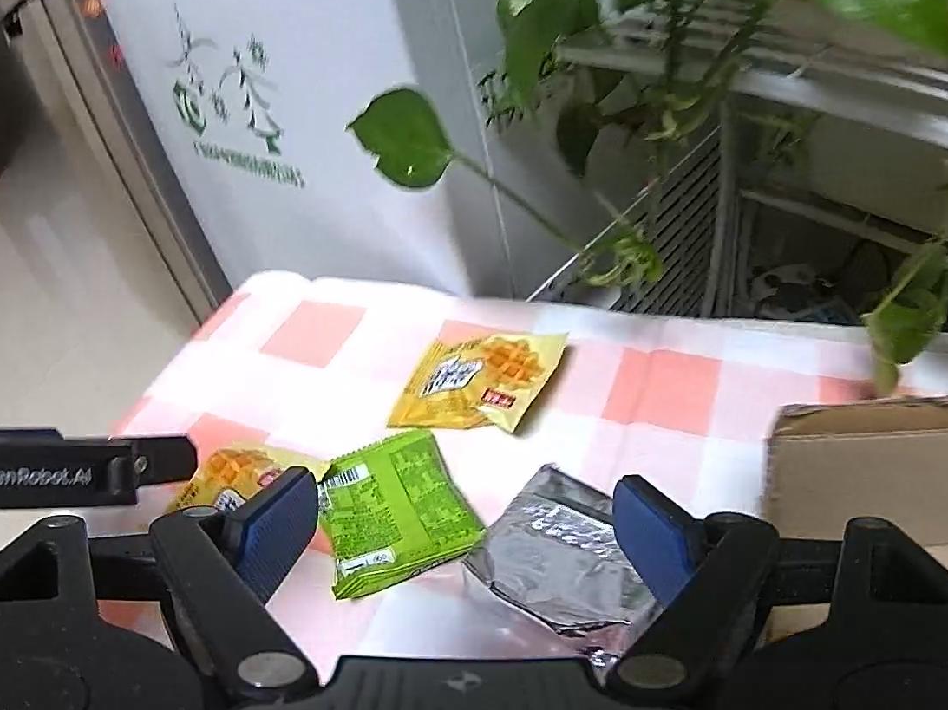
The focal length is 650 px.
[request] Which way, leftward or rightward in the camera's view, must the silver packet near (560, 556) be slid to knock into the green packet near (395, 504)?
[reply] leftward
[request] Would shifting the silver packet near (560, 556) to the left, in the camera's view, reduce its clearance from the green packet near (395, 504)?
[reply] yes
